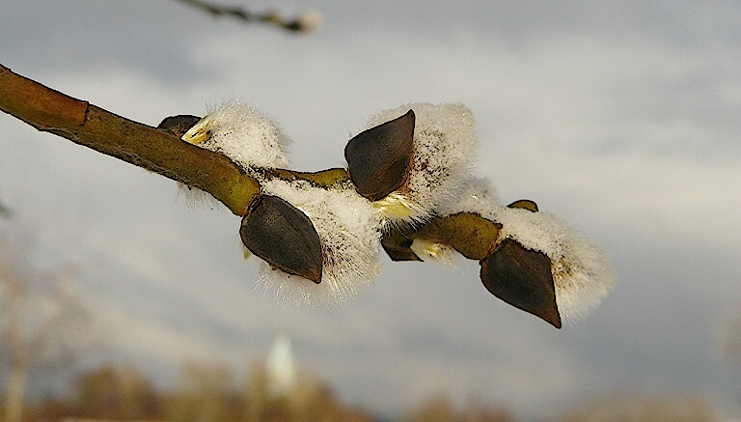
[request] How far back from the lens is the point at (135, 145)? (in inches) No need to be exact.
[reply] 4 inches
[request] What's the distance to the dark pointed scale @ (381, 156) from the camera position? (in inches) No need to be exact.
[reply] 4 inches
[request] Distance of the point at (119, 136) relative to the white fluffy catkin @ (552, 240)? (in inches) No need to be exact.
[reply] 2 inches
